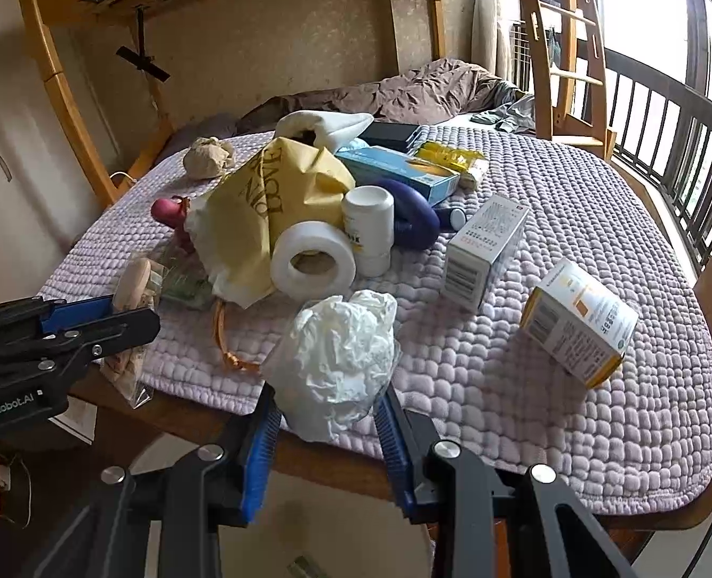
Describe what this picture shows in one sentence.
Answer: A black and blue gripper holds a crumpled white wad in front of a table with a quilted cover, where boxes, a white bottle, a roll of tape and other items are scattered.
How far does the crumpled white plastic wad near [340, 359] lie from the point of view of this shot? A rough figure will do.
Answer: 9cm
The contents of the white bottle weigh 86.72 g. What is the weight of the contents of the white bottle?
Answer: 86.72 g
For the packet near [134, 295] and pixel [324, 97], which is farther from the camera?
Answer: pixel [324, 97]
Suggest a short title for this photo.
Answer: Robot gripper at a cluttered table
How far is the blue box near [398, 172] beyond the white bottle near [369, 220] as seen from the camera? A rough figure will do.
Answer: 4cm
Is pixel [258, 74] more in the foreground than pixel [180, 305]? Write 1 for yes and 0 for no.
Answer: 0
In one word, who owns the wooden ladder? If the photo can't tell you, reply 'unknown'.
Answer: unknown
